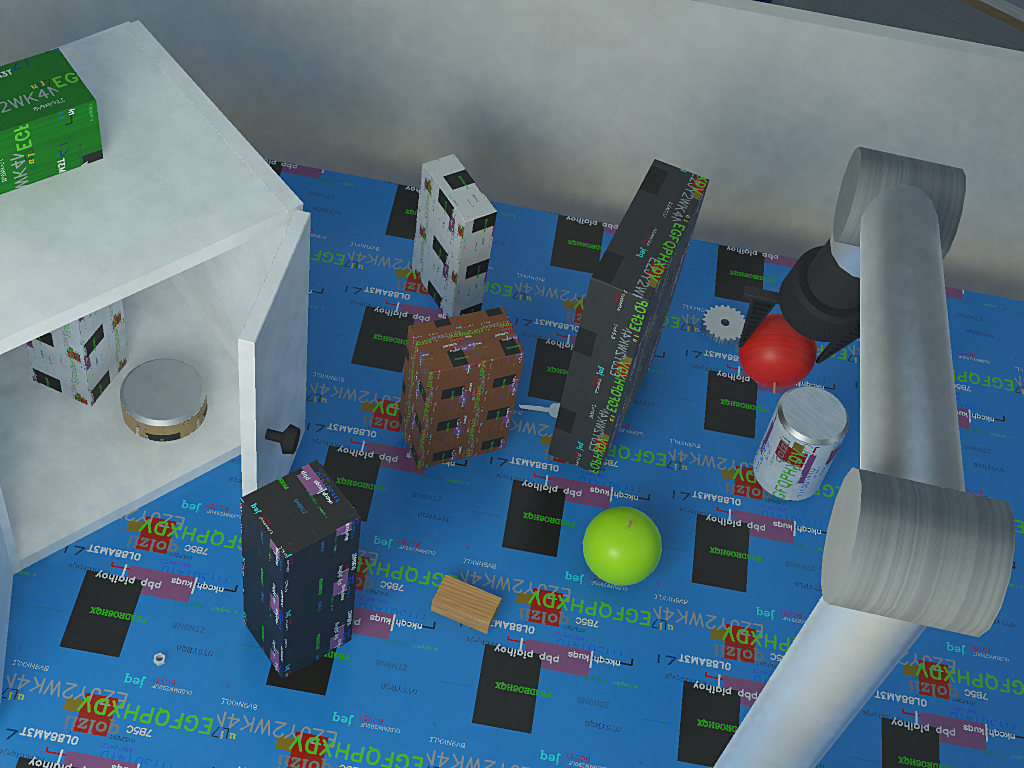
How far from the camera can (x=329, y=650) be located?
57.42 inches

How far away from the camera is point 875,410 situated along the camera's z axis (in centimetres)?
89.9

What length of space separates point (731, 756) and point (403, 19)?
3.267 ft

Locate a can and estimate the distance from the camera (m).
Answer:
[163,400], 1.552 m

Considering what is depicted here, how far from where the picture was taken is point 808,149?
182.1 centimetres

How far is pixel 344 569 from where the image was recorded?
1.354 metres

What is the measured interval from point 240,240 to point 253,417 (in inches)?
6.00

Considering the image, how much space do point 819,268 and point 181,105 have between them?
0.591 metres

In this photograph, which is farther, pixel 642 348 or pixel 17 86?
pixel 642 348

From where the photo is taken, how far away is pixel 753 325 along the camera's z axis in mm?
1391

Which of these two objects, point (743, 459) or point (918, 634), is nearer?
point (918, 634)

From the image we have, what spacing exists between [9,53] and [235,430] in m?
0.627

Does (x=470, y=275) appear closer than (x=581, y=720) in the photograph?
No

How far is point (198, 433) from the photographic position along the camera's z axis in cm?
157.5

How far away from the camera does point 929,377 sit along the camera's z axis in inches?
35.98

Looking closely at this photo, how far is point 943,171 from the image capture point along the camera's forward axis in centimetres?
115.5

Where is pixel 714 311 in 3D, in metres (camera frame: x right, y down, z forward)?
(0.230, -0.082, 1.767)

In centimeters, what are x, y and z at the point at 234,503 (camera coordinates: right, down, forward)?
(-27.6, 11.9, 154.9)
